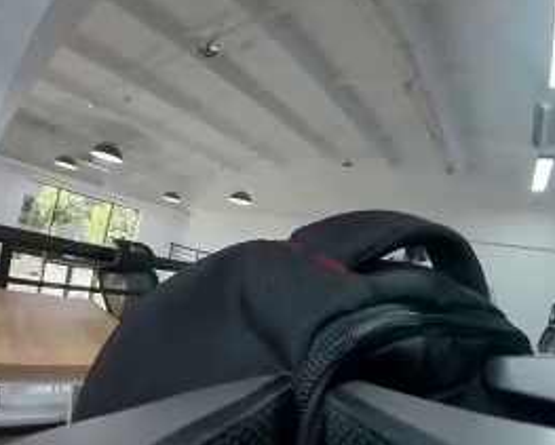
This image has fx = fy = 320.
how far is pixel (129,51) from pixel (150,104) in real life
Roughly 1.47 m in a straight line.

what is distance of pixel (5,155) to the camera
5.91 m.

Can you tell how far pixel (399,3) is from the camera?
About 2.30 m.

